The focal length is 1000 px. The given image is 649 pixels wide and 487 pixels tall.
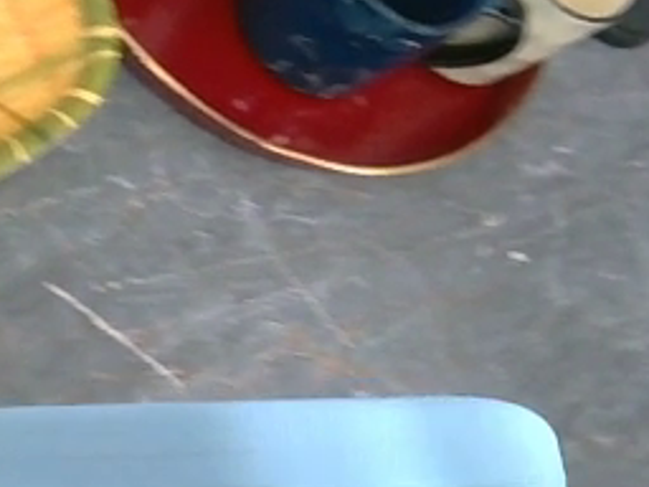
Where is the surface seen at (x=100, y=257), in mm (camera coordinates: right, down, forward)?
(-93, 6, 407)

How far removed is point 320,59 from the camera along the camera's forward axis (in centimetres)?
44.8

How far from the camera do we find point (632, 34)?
618mm

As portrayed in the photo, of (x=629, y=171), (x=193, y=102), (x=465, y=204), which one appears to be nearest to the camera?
(x=193, y=102)

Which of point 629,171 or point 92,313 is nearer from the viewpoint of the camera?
point 92,313

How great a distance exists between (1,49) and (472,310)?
0.258m

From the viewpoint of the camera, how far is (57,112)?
0.375 meters

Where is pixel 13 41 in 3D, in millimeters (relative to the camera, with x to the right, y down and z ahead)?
(-122, -79, 391)

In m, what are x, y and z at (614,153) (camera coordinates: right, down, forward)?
(0.166, -0.050, 0.599)

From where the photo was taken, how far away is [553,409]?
523mm

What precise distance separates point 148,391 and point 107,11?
15.2 centimetres

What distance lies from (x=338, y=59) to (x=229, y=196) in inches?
2.97

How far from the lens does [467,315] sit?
507 mm

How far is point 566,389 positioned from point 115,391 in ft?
0.828

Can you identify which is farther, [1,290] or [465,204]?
[465,204]

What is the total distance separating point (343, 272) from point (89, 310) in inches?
5.03

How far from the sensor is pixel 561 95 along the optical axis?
0.586 metres

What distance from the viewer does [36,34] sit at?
393 mm

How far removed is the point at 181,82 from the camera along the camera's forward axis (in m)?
0.445

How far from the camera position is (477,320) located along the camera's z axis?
50.9 cm

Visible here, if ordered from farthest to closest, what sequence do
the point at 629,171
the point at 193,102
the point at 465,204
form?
the point at 629,171 → the point at 465,204 → the point at 193,102
